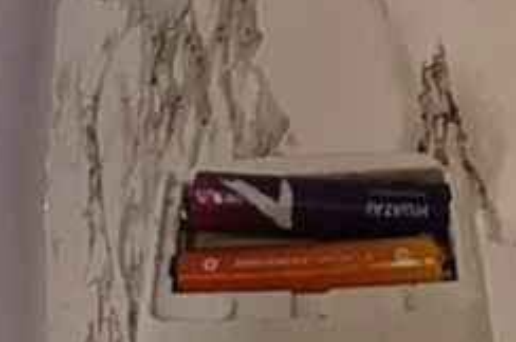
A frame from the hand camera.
1. Which way would a fan aimed from the purple battery seen at (227, 201) at the orange battery seen at (377, 262) push the air, right or left as seen by the camera?
right
2. Looking from the camera, where would a wedge on the orange battery seen at (377, 262) stop it from drifting sideways into the purple battery seen at (227, 201), right or left?
left
